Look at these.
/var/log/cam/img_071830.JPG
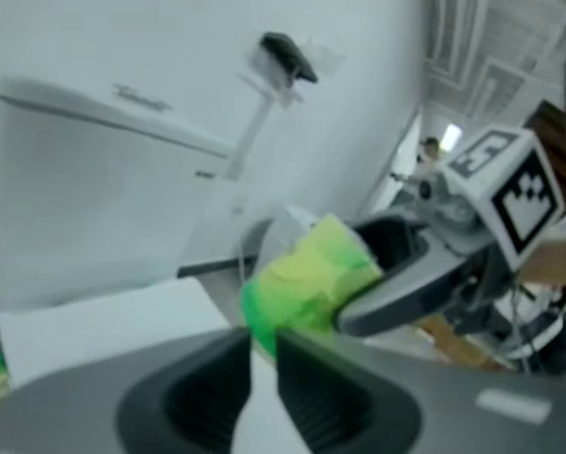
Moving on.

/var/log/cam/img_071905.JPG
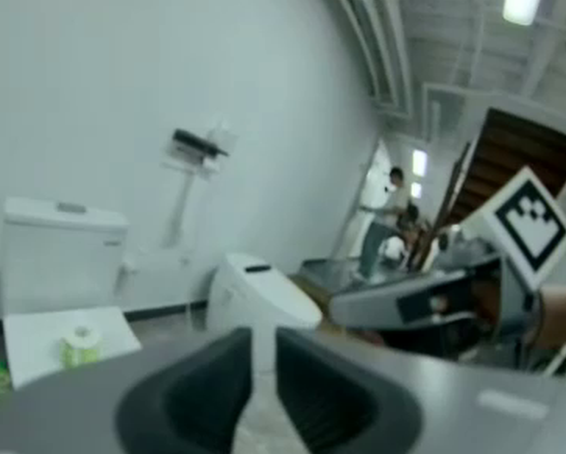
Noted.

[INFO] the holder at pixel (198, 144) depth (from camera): 1044 millimetres
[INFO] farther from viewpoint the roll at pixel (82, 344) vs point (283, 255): Point (283, 255)
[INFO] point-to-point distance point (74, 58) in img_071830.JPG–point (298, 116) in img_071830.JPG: 927 millimetres
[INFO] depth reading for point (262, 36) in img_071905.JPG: 1117 millimetres
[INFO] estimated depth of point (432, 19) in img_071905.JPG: 1502 millimetres
